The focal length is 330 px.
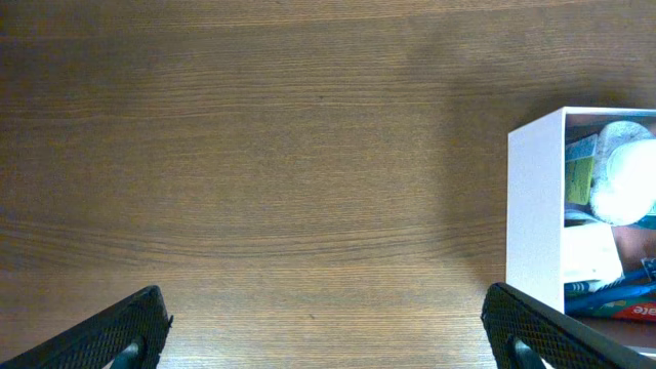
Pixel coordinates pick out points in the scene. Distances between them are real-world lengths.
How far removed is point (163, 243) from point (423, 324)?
30.0cm

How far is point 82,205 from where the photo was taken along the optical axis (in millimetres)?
383

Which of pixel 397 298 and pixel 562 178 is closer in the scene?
pixel 562 178

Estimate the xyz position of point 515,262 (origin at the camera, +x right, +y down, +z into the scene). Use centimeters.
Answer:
(18.7, 7.8, 33.2)

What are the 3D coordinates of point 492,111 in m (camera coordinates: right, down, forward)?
(0.181, -0.082, 0.367)

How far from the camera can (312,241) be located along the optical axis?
0.365m

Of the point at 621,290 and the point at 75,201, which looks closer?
the point at 621,290

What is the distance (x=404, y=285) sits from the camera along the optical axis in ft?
1.167

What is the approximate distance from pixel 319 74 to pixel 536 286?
0.305 m

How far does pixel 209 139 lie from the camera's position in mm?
382

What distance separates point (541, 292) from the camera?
0.283 metres

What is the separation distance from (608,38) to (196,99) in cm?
47.1

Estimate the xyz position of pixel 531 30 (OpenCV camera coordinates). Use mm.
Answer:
(229, -175, 373)

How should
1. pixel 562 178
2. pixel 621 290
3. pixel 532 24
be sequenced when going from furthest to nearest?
pixel 532 24
pixel 621 290
pixel 562 178

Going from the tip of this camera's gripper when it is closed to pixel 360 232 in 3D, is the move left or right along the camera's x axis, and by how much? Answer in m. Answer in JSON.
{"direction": "right", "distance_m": 0.035}

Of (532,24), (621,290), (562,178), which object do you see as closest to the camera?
(562,178)

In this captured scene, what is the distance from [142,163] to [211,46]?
6.26 inches

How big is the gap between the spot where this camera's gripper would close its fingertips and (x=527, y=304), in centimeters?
5.1

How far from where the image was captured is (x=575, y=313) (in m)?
0.334

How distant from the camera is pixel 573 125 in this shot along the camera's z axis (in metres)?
0.295

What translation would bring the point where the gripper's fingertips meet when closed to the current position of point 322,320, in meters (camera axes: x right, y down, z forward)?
(-0.007, 0.112, 0.262)

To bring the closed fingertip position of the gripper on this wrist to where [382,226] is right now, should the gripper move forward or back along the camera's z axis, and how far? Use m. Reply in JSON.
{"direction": "forward", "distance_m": 0.267}

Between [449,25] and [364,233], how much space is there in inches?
10.08

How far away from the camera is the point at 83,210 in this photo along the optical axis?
38.3 centimetres

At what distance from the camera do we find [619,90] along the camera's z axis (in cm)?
36.1

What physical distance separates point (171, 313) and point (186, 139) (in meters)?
0.195

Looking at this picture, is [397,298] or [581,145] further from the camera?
[397,298]
